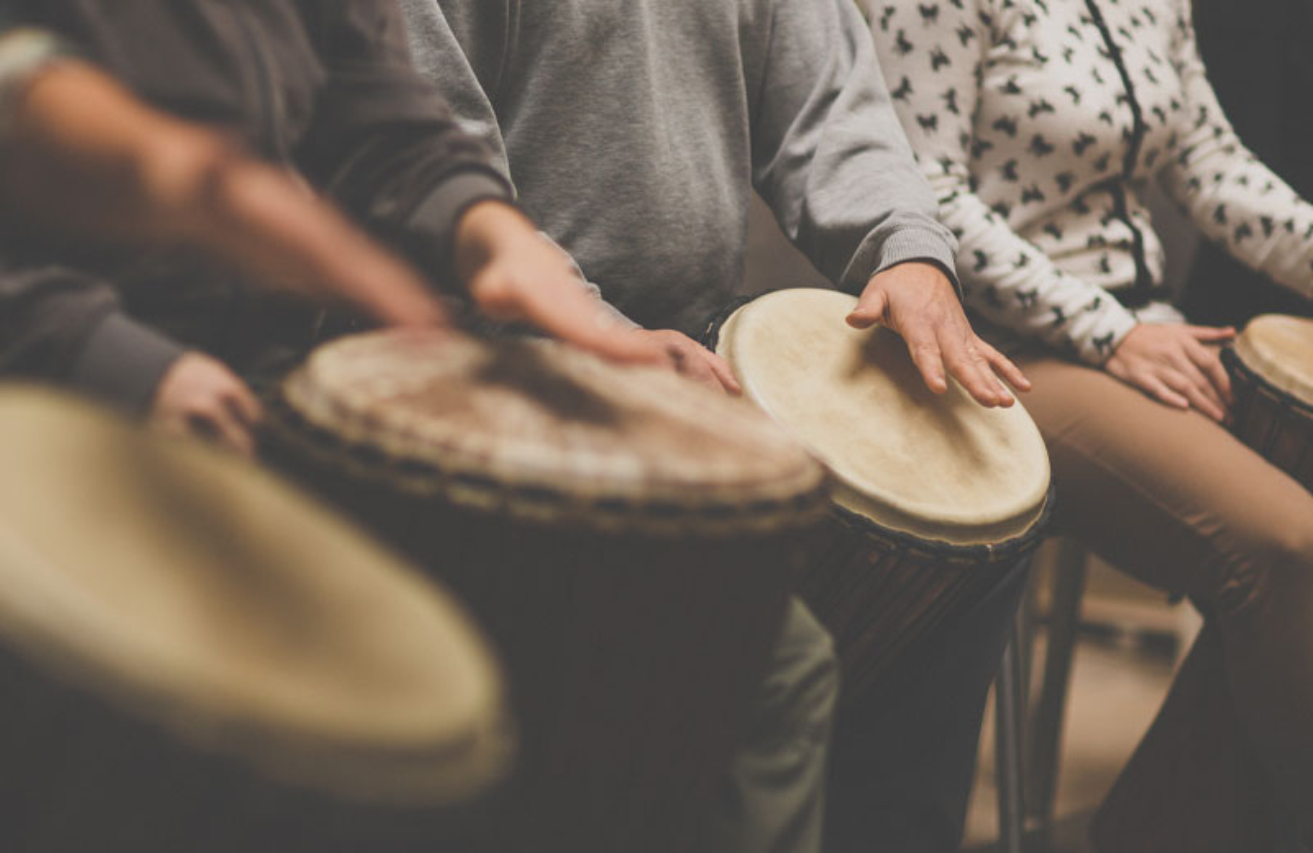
Q1. Is it the sweatshirt cuff at [903, 255] or the drum head at [550, 435] that's larger?
A1. drum head

Q2. which is deeper the chair leg at [1056, 684] or the sweatshirt cuff at [903, 255]
A2. chair leg

Q3. From this vantage point, how far off is the drum head at [550, 435]? [feet] Digits only.
A3. 2.5

